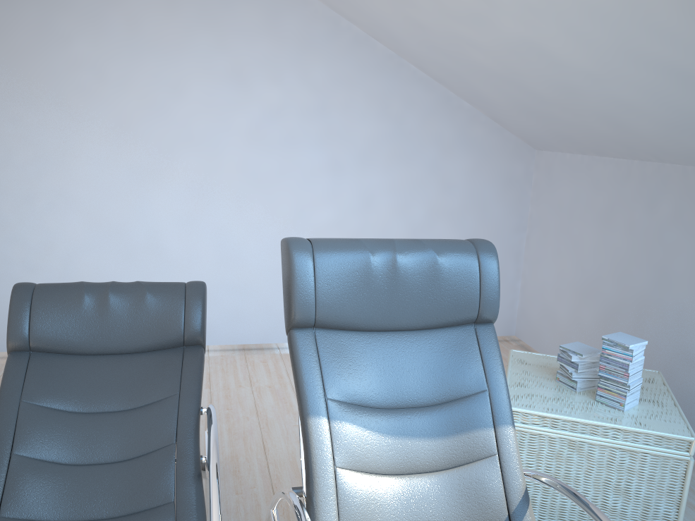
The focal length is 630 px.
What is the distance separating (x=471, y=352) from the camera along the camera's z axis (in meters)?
2.08

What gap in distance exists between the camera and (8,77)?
3770 mm

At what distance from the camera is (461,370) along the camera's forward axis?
2.04 meters

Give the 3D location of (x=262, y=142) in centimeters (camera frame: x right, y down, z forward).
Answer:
(-57, -80, 420)

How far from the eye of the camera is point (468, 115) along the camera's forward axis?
4495 mm

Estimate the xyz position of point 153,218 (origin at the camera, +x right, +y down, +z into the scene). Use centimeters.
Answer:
(-129, -28, 415)

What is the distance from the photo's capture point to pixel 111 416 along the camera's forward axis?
223cm

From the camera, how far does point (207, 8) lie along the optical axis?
3938mm

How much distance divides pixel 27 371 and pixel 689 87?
2.71 metres

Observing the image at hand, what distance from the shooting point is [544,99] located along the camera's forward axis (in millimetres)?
3487

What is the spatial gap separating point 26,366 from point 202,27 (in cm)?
251

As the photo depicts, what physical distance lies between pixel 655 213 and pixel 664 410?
4.13 ft

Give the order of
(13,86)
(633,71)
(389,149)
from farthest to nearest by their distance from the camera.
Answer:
(389,149)
(13,86)
(633,71)

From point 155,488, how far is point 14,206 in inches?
104

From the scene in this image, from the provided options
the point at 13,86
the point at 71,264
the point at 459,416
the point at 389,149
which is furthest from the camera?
the point at 389,149

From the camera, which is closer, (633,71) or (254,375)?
(633,71)

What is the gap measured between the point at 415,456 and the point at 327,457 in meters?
0.29

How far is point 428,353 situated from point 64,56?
307 centimetres

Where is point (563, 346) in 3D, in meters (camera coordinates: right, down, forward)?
(0.99, 0.39, 2.86)

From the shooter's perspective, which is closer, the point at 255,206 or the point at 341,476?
the point at 341,476

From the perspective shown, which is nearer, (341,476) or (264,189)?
(341,476)

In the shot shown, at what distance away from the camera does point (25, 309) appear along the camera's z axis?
2.36 meters

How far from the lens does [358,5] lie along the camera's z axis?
3.73 meters
